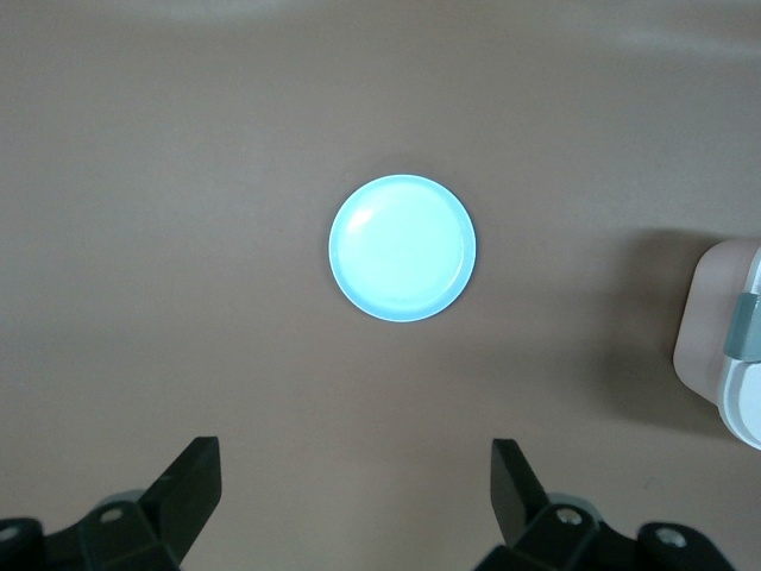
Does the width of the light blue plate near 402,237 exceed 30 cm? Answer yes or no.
no

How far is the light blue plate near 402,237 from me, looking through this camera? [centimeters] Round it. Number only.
59

